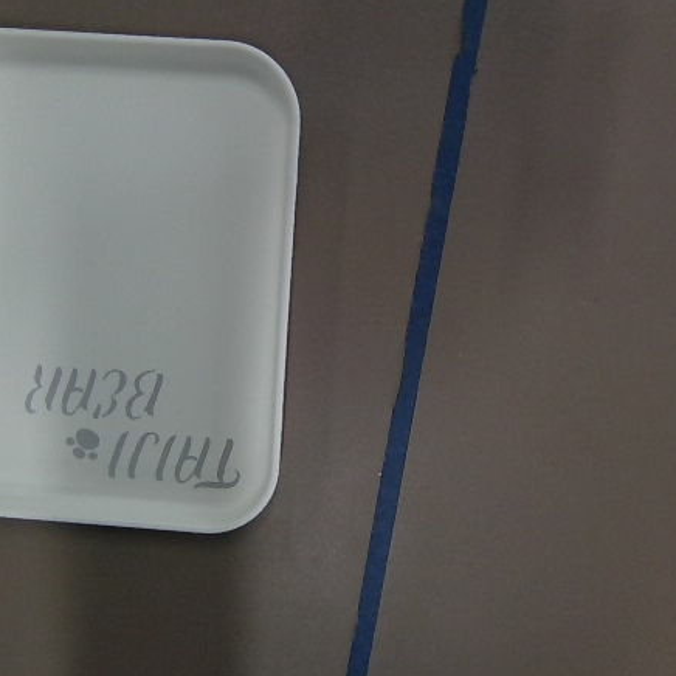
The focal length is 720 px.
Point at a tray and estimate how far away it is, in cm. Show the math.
Pixel: (61, 205)
Edge pixels: (38, 518), (64, 33)
Apparent size = sqrt((64 - 38)^2 + (518 - 33)^2) = 486 px
Physical size: about 22.4 cm
Distance from the camera = focal length * physical size / apparent size = 720 * 22.4 / 486 = 33.2 cm
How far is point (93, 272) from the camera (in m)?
0.334
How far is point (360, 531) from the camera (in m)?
0.346
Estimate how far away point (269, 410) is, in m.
0.338
